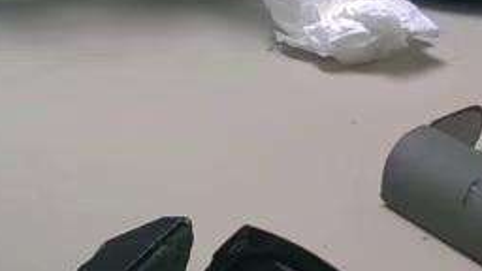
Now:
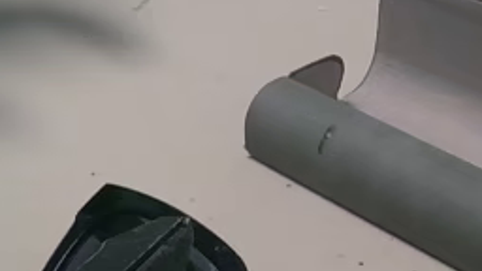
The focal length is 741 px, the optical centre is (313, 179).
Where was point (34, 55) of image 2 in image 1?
[172, 91]
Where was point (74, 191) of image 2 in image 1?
[209, 229]
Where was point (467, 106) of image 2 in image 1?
out of view
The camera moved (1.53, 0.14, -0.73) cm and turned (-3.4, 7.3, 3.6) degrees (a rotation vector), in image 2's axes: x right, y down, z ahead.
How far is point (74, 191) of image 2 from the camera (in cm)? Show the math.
In image 1: (209, 229)
Lens distortion: small
With the camera's turn undone = (209, 229) rotated by (3.4, -7.3, -3.6) degrees = (113, 195)
Shift in x = 113 - 74 = 39 px
Pixels from centre = 113 - 313 = -200 px
Depth = (focal length * move right - pixels from centre * move ahead) / shift = (741 * 1.53 - (-200) * (-0.73)) / 39 = (1133.73 - 146) / 39 = 987.73 / 39 = 25.3 cm
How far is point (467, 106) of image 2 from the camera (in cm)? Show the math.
In image 1: out of view, so can't triangulate
Estimated depth: about 29.7 cm
